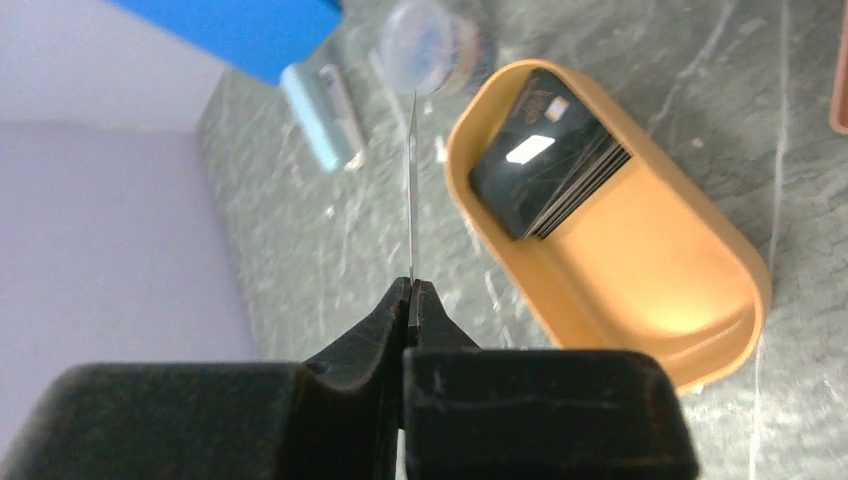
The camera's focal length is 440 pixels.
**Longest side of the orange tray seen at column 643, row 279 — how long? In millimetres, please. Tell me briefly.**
Taking its longest dimension, the orange tray seen at column 643, row 279 measures about 190 millimeters.

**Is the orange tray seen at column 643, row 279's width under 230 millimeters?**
yes

